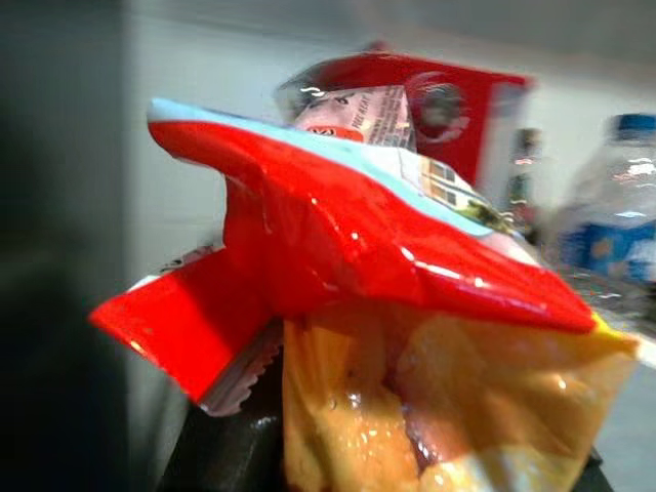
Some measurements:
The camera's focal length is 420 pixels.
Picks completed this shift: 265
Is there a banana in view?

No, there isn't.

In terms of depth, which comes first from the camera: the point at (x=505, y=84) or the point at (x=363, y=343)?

I'd say the point at (x=363, y=343).

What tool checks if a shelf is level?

A spirit level

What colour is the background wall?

White

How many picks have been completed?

265 picks have been completed this shift.

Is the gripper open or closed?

The package in front hides too much of the gripper to tell.

